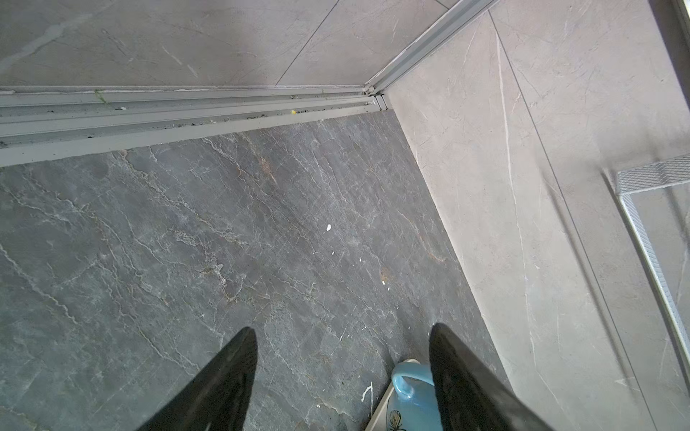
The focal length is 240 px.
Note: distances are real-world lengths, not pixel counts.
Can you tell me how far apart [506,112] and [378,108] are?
25.5 centimetres

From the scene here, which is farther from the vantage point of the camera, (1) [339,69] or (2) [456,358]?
(1) [339,69]

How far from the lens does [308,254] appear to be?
0.31 metres

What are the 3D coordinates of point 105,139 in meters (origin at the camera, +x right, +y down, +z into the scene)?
(-0.205, -0.052, 0.205)

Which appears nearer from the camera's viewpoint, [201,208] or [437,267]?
[201,208]

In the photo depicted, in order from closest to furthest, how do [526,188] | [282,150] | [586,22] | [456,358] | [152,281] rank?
[456,358], [152,281], [282,150], [586,22], [526,188]

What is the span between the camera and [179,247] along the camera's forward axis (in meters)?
0.22

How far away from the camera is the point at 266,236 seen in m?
0.28

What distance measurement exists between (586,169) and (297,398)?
1.861ft

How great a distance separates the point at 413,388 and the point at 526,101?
19.41 inches

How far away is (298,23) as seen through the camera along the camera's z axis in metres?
0.30

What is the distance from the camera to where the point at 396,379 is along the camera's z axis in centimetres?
31.4

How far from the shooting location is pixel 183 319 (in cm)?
20.6

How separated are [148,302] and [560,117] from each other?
62.9 centimetres

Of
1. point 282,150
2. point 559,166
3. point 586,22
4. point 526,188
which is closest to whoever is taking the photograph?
point 282,150

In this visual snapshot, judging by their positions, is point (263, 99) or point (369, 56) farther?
point (369, 56)

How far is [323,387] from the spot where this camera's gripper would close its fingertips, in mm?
233

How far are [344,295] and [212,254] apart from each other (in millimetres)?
175

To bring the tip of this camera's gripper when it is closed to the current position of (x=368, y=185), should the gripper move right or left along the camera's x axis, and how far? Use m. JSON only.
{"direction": "right", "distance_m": 0.042}

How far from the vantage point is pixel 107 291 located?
18.2 centimetres

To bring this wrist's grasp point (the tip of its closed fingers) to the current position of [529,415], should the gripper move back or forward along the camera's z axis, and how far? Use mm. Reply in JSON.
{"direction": "back", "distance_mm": 39}

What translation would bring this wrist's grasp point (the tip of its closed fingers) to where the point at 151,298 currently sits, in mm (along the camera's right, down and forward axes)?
(-157, 21, 103)

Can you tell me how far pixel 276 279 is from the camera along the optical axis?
0.27m

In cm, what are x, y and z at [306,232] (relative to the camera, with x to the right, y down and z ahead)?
(-5.1, 3.4, 31.4)

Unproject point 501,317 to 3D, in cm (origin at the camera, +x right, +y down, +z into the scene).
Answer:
(39.0, 26.5, 60.2)

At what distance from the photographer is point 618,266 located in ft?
1.45

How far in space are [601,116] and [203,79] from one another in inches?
24.10
